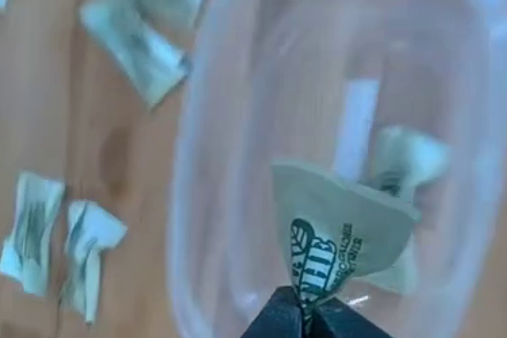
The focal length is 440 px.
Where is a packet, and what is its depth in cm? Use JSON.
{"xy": [23, 264], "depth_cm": 23.6}
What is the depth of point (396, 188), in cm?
16.6
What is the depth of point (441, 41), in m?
0.17
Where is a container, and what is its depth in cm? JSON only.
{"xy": [330, 61], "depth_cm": 17.9}
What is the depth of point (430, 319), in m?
0.17
